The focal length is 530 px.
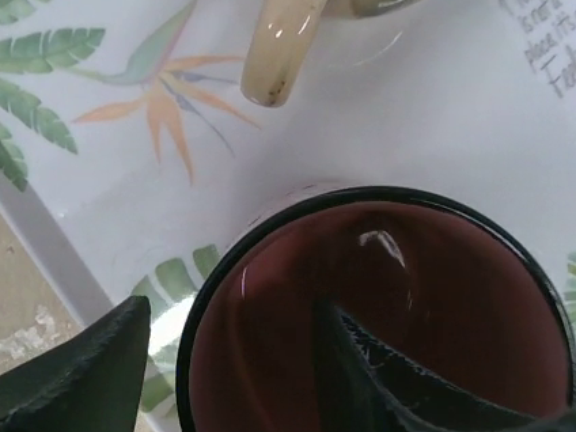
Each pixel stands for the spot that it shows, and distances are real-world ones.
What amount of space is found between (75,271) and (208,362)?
0.410 feet

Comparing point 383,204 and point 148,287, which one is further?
point 148,287

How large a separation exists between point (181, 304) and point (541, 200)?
163mm

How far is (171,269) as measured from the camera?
0.23 meters

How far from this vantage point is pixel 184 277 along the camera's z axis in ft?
0.75

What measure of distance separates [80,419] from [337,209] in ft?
0.20

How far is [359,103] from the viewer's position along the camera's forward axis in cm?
22.8

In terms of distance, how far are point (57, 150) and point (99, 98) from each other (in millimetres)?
29

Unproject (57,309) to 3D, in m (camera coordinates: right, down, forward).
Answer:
(-0.104, 0.042, 0.232)

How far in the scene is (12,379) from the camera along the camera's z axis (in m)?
0.08

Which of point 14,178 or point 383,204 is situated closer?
point 383,204

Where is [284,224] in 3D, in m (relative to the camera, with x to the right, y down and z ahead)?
(-0.001, 0.002, 0.111)

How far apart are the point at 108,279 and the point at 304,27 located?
0.14m

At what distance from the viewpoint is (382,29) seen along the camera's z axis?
226 millimetres

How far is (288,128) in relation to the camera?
227mm

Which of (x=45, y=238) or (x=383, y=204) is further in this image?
(x=45, y=238)

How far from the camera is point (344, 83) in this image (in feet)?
0.74

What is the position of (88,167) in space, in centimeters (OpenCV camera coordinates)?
(-8.7, -2.1, 22.5)

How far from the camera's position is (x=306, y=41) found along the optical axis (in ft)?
0.51

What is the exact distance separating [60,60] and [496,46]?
18.7 cm

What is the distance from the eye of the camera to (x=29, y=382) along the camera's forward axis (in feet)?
0.27
